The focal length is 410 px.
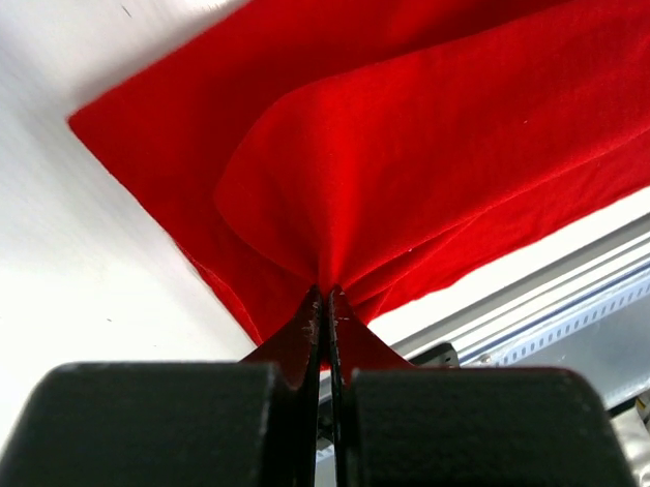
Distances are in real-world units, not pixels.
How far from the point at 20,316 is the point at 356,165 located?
0.187 meters

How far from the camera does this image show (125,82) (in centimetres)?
15.2

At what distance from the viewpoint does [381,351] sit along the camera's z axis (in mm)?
87

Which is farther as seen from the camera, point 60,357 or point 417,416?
point 60,357

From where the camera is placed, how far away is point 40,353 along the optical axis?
0.743ft

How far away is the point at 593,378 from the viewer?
604mm

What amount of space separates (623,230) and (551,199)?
0.408 ft

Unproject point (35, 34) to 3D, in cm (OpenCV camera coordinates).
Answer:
(-9.7, -7.0, 13.6)

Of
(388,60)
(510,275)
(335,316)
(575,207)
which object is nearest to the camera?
(335,316)

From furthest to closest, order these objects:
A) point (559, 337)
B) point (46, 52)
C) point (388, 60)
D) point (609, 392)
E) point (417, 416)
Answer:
point (609, 392), point (559, 337), point (388, 60), point (46, 52), point (417, 416)

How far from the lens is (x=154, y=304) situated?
0.755ft

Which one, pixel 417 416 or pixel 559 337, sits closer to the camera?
pixel 417 416

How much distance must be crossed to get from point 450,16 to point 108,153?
0.505 ft

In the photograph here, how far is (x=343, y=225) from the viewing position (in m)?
0.164

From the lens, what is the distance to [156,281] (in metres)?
0.220

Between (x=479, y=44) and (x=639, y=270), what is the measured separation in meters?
0.363

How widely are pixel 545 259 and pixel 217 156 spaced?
28.6cm

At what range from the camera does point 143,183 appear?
0.175m

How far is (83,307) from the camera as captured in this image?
0.708 ft

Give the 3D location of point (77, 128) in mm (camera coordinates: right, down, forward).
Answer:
(-95, -44, 155)

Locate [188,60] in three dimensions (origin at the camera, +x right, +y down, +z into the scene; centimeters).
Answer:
(-5.2, -7.0, 15.4)

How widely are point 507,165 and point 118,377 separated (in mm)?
194

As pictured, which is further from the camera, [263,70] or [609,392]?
[609,392]
